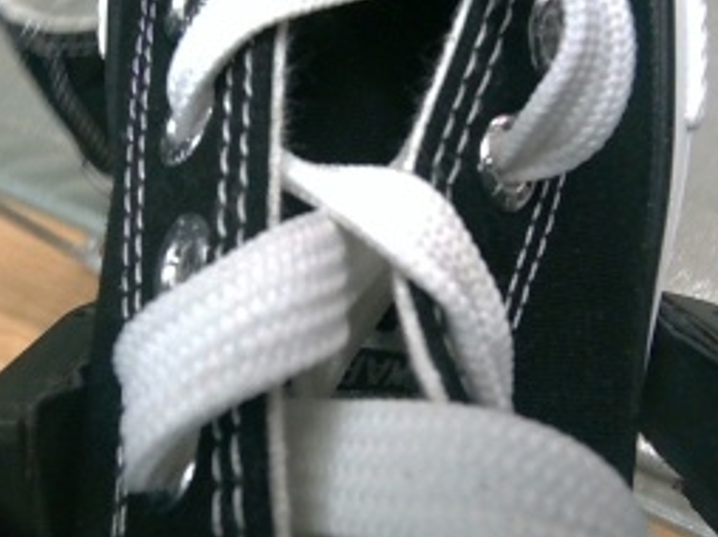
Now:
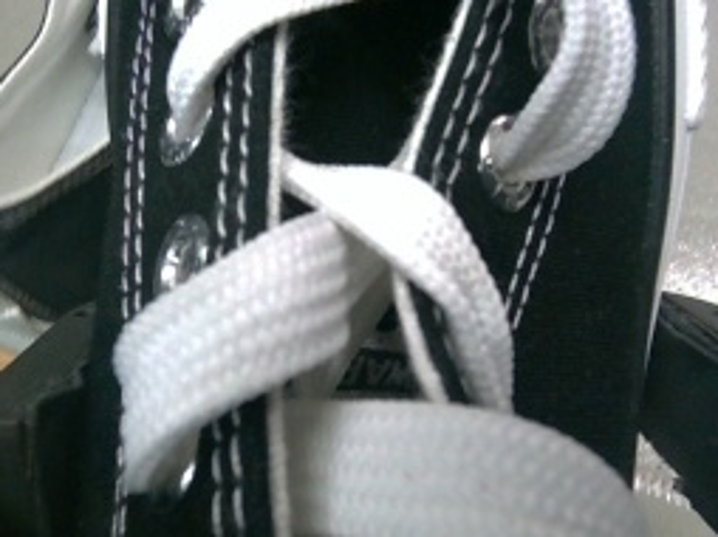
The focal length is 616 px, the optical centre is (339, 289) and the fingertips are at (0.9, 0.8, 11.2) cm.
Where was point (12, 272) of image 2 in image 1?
[95, 106]
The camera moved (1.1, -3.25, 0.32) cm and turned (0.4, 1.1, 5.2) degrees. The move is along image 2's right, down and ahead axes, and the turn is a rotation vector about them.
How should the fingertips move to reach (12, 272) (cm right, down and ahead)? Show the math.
Same point in image 1: (95, 106)
Lens distortion: small
Corrected for the turn = (95, 106) rotated by (-0.4, -1.1, -5.2) degrees = (66, 133)
Disparity in y = 133 − 272 = -139 px
Pixels from centre = 133 − 289 = -156 px
Depth = (focal length × move down − pixels from centre × move ahead) ÷ disparity = (616 × (-3.25) − (-156) × 0.32) ÷ (-139) = (-2002 − (-49.92)) ÷ (-139) = -1952.08 ÷ (-139) = 14.0 cm
Right of the camera = (x − centre x) × depth ÷ focal length = (12 − 339) × 14.0 ÷ 616 = -7.4 cm
Down from the camera = (y − centre y) × depth ÷ focal length = (272 − 289) × 14.0 ÷ 616 = -0.4 cm
From the fingertips = (right, down, depth) − fingertips = (-7.4, -0.4, 14.0) − (0.9, 0.8, 11.2) = (-8.3, -1.2, 2.8) cm
Is that point where the fingertips would close? no
